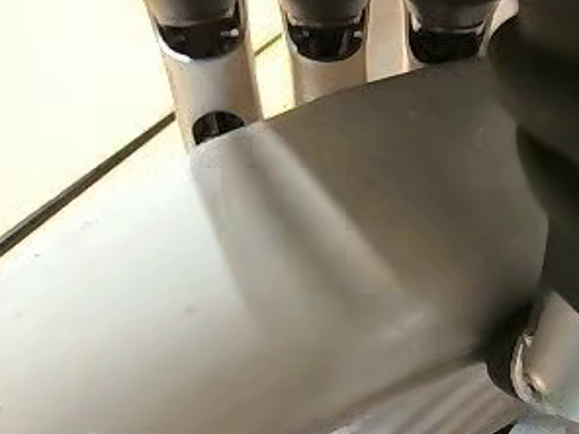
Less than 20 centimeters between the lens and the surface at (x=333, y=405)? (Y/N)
Y.
